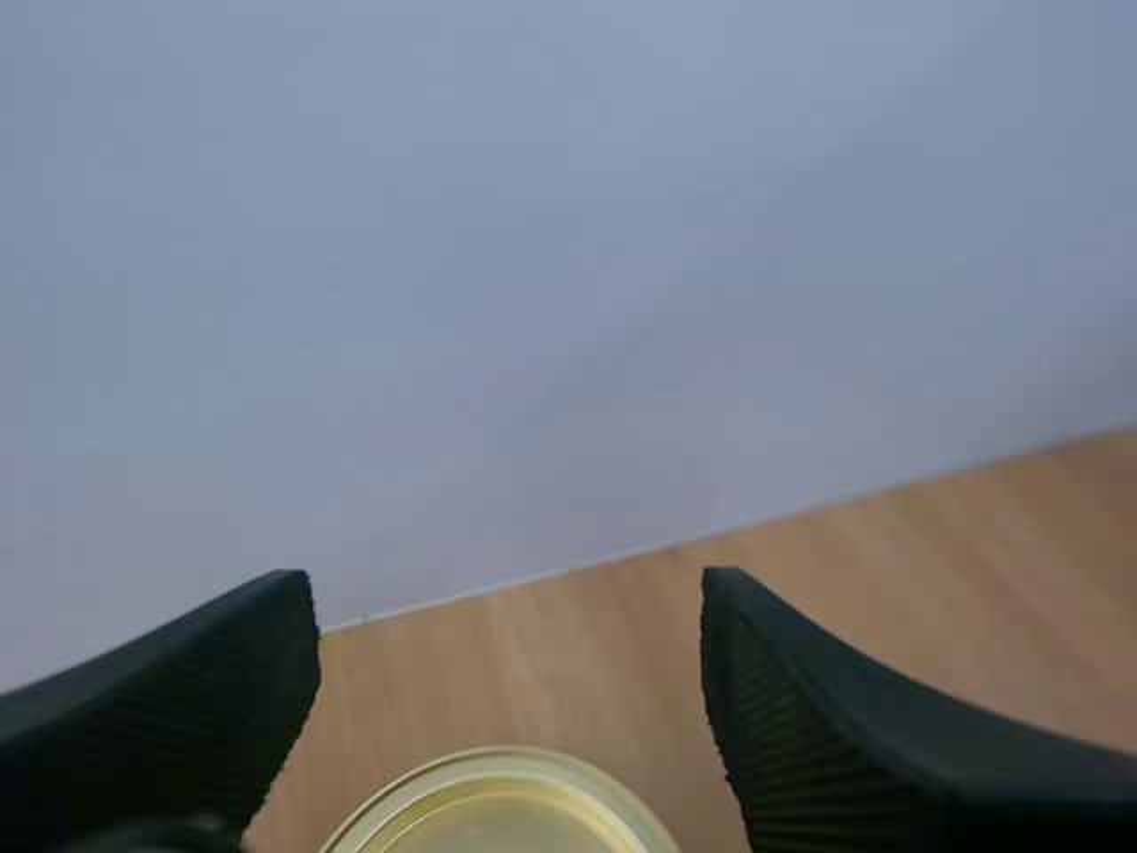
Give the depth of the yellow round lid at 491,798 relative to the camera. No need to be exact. About 30 cm.
